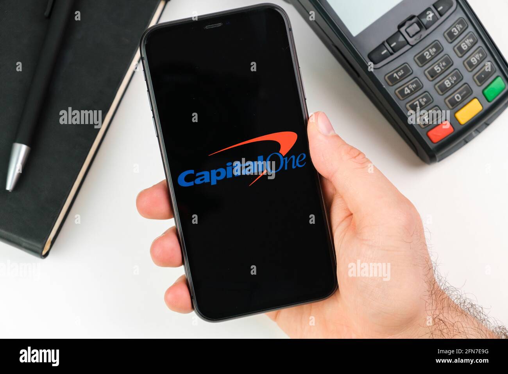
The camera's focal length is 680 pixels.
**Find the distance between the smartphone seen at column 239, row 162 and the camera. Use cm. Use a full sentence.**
Looking through the camera, the smartphone seen at column 239, row 162 is about 32.9 centimeters away.

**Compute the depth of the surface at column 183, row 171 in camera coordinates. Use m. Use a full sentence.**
Seen from the camera, the surface at column 183, row 171 lies at a depth of 0.331 meters.

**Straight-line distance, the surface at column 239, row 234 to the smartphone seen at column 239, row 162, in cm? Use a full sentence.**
Measured in 3D, the distance from the surface at column 239, row 234 to the smartphone seen at column 239, row 162 is 3.5 centimeters.

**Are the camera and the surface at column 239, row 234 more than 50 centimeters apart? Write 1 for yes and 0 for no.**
0

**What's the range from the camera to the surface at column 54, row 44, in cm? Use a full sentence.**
From where the picture was taken, the surface at column 54, row 44 is about 35.2 centimeters away.

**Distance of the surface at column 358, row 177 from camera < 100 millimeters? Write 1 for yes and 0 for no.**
0

